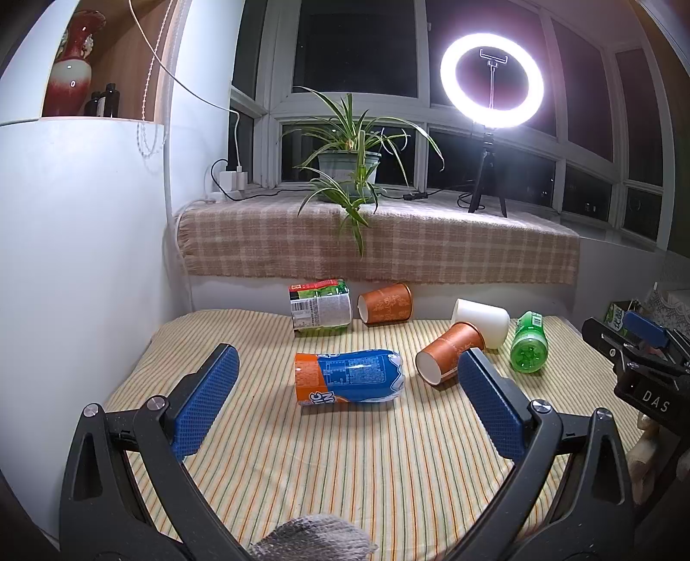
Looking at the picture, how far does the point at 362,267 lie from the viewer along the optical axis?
19.36 inches

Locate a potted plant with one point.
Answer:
(349,165)

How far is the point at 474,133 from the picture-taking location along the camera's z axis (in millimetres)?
1058

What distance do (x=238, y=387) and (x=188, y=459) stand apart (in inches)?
4.97

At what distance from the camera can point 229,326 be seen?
1.425 feet

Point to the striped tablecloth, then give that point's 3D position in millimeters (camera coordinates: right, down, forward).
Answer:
(388, 466), at (43, 194, 213)

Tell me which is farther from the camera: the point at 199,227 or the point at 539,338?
the point at 199,227

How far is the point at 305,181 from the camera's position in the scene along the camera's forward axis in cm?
119.8

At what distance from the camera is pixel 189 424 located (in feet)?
0.205

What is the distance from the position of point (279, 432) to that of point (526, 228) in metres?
0.566

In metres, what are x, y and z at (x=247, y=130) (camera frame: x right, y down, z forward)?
(-0.415, -0.603, 0.957)

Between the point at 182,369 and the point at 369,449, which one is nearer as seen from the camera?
the point at 369,449

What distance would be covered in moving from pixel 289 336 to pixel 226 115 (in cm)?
66.0

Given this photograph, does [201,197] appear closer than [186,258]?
No

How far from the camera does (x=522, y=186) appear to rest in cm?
115.4

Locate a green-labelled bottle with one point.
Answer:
[530, 344]

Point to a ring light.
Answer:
[491, 82]

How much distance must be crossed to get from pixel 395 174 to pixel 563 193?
3.371 feet

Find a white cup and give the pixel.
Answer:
[480, 321]

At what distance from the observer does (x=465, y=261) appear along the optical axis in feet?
1.582

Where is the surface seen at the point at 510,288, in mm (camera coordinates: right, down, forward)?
(364, 34, 505)

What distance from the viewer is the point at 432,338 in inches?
16.88
